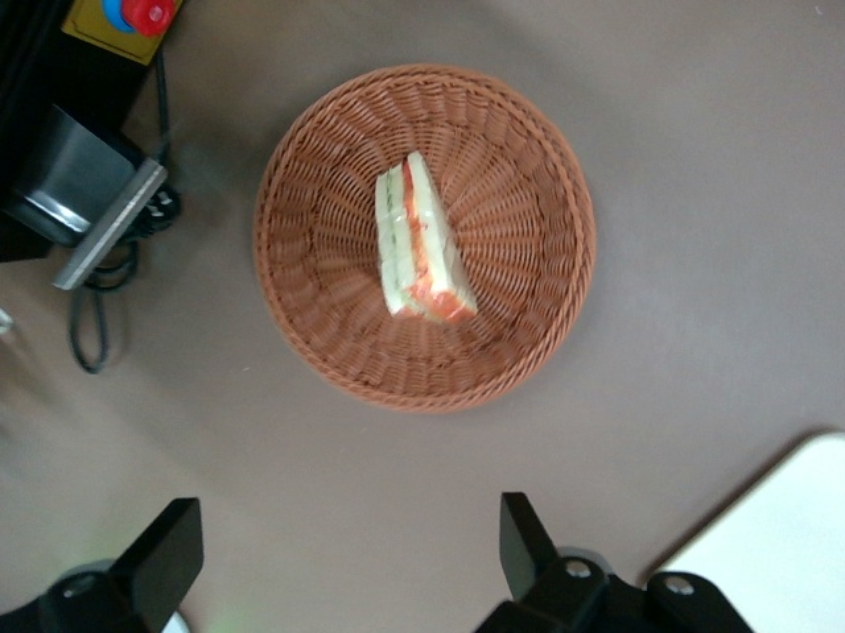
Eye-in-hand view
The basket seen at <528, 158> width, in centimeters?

About 28.9 cm

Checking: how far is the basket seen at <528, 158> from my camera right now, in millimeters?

About 430 mm

